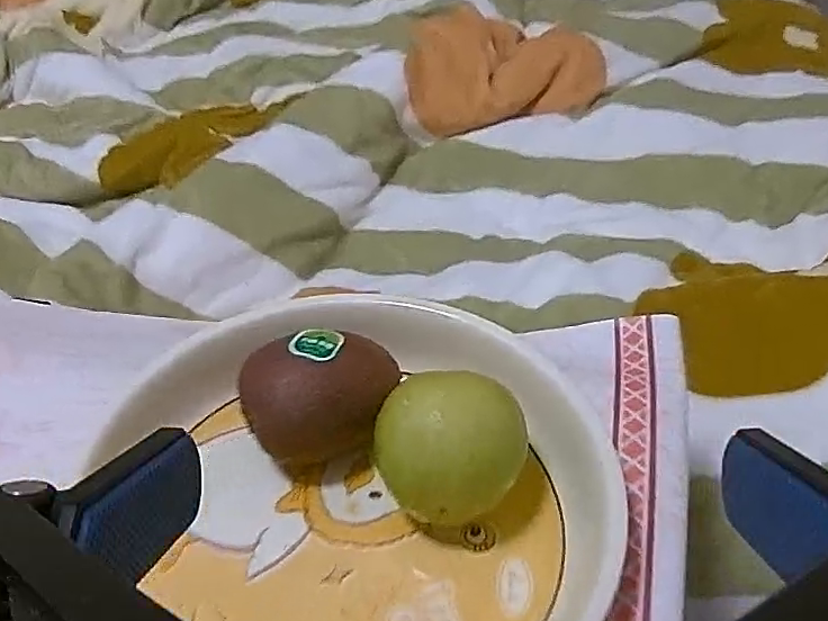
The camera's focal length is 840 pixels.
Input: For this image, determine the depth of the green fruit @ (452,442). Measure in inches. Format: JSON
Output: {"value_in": 10.9}
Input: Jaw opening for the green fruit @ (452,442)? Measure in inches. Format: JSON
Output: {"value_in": 2.1}
